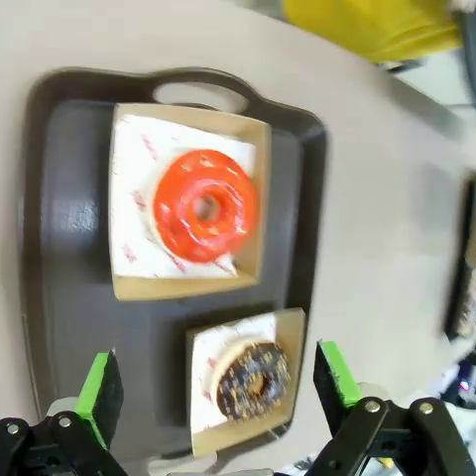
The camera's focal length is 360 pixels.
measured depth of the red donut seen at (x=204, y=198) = 11.4 in.
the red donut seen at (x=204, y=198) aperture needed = 3.4 in.
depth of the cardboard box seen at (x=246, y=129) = 11.9 in.
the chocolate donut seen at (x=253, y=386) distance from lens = 13.8 in.
